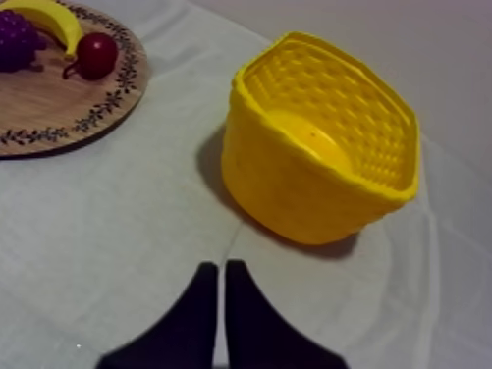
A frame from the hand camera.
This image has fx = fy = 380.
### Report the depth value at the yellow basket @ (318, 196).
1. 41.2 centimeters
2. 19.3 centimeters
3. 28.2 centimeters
3. 28.2 centimeters

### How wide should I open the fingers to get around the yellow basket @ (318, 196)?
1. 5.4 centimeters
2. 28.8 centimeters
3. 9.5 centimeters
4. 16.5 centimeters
4. 16.5 centimeters

